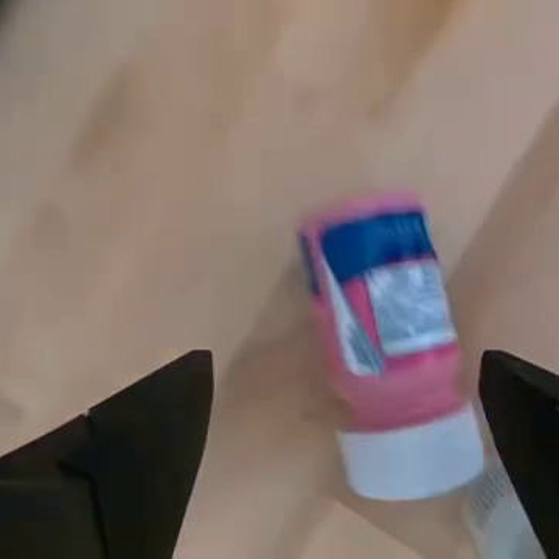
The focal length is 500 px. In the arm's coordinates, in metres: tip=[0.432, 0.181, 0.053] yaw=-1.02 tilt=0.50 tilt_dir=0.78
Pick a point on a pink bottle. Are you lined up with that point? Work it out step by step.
Pink bottle: at (379, 311)
Spot straight below the gripper: (358, 364)
Error right in the image ≈ 0.006 m
Error up in the image ≈ 0.014 m
Image right, in the arm's axes = (cos(yaw), sin(yaw)) = (cos(-1.02), sin(-1.02)) = (0.523, -0.852)
Image up, in the arm's axes = (-sin(yaw), cos(yaw)) = (0.852, 0.523)
Move = error right · image right + error up · image up = 0.006 · (0.523, -0.852) + 0.014 · (0.852, 0.523) = (0.015, 0.002) m
New position = tip + move = (0.432, 0.181) + (0.015, 0.002) = (0.447, 0.183) m
Length of the move = √(0.015² + 0.002²) = 0.015 m
Lined up (within 0.02 m)? 0.015 < 0.02, so yes
